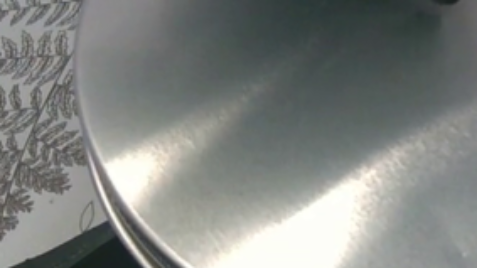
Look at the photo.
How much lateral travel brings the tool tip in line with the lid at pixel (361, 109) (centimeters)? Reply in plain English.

Measured left/right from the fingertips, the lid at pixel (361, 109) sits 0.7 cm to the right.

